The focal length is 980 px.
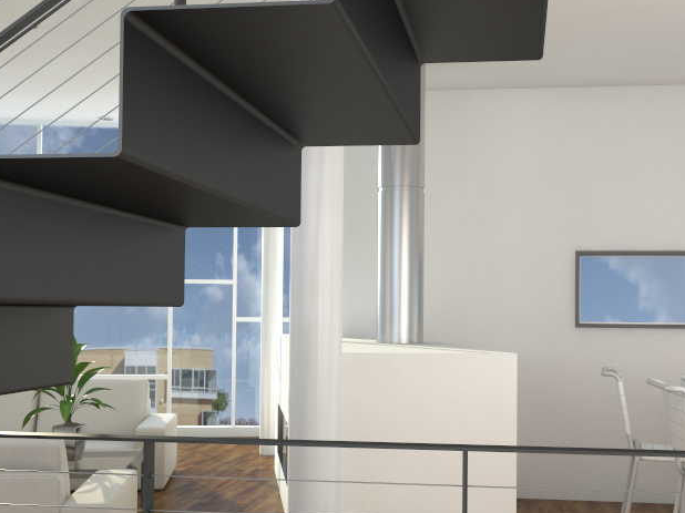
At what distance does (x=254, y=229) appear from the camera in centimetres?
785

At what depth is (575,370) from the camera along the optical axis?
16.9 ft

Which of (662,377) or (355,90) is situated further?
(662,377)

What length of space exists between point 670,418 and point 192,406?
16.5 feet

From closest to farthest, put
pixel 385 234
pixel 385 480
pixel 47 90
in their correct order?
pixel 385 480
pixel 385 234
pixel 47 90

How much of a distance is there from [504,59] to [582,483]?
3660mm

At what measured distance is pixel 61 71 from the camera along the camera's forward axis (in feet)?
19.6

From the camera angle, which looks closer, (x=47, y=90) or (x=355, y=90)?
(x=355, y=90)

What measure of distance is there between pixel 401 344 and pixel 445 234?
1.09 meters

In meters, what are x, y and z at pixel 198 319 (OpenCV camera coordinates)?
(-1.13, 0.50, 7.76)

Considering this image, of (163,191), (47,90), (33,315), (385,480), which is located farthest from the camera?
(47,90)

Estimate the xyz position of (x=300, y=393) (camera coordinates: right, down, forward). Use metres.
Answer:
(-0.11, 0.38, 2.69)

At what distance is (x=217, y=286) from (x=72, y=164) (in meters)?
6.64

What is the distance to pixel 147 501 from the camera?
2133 millimetres

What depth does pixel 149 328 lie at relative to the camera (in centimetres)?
772

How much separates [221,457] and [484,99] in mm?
3007

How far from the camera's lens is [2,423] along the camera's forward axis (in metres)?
5.77

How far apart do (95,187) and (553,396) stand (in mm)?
4119

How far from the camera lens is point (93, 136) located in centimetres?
776

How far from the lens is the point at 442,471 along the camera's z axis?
11.2 ft

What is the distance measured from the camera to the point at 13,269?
138 cm

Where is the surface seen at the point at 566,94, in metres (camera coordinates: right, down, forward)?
(1.20, -0.87, 5.25)

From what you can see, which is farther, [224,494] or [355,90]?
[224,494]
